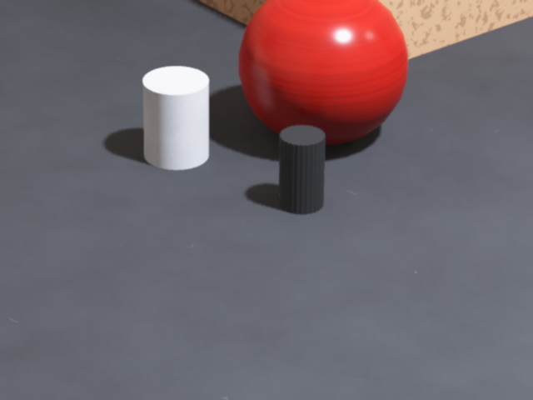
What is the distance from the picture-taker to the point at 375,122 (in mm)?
912

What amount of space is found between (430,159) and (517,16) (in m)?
0.15

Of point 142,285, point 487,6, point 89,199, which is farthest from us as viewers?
point 487,6

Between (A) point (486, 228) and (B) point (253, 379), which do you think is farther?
(A) point (486, 228)

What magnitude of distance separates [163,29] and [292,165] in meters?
0.18

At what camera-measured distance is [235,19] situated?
104.1 cm

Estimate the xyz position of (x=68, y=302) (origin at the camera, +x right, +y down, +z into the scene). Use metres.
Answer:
(-0.072, 0.037, 0.816)

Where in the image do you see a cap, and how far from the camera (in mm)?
[301,169], 867 mm

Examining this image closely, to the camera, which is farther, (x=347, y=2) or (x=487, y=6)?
(x=487, y=6)

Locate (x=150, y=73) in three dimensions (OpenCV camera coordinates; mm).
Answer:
(-47, -51, 909)

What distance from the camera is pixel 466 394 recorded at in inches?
30.13

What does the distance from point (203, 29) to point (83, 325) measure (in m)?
0.26

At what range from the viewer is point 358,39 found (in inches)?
35.15

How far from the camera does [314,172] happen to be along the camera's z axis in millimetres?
870

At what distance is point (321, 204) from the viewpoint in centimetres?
88.0

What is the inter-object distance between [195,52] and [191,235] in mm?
168

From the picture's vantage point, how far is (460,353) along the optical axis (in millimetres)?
788

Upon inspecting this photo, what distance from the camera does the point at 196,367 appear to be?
2.554ft
